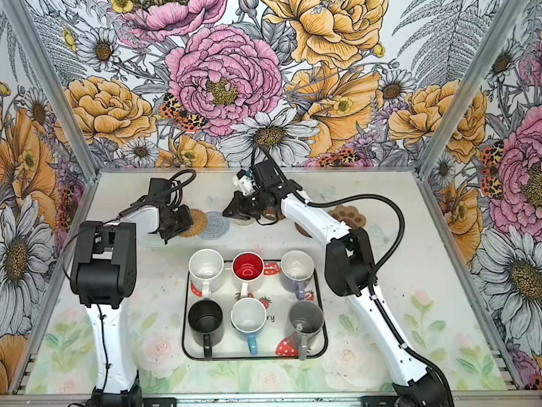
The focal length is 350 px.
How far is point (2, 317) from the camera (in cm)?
81.4
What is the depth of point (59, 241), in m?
1.070
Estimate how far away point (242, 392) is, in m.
0.788
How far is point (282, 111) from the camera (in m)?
1.116
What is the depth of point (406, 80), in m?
1.037
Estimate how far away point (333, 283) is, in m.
0.738
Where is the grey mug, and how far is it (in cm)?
(305, 320), 86.0 cm
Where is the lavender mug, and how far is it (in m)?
(297, 269), 0.966 m
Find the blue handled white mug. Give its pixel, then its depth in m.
(248, 315), 0.859 m
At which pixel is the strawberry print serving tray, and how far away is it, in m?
(269, 321), 0.892 m
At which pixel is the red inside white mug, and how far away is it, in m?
(248, 267), 0.965 m
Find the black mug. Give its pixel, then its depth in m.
(205, 320), 0.875 m
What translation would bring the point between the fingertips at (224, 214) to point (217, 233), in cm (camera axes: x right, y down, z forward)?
-2.2, 5.9, 1.2
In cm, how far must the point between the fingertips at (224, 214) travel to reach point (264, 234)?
13.9
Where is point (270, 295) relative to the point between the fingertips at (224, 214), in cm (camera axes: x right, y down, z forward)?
13.1, 21.3, -12.3
